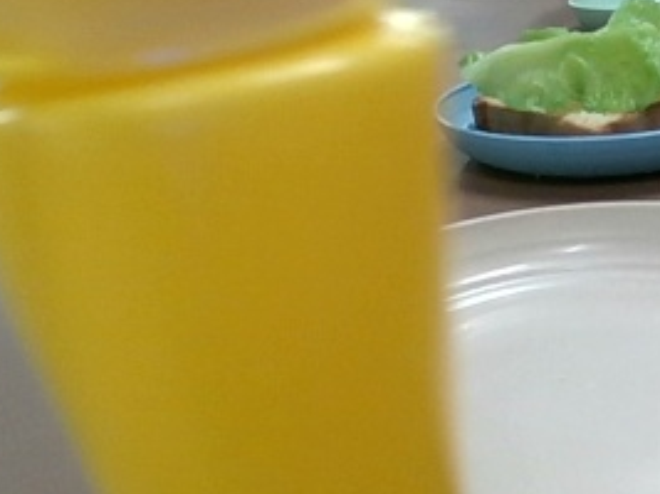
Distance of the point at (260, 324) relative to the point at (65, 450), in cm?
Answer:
24.5 cm
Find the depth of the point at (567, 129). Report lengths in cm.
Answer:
49.6 cm
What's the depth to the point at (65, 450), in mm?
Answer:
303 mm
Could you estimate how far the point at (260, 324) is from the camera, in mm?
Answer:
77 mm
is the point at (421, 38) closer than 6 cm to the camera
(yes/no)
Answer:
no
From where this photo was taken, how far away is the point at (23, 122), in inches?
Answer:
2.8 in
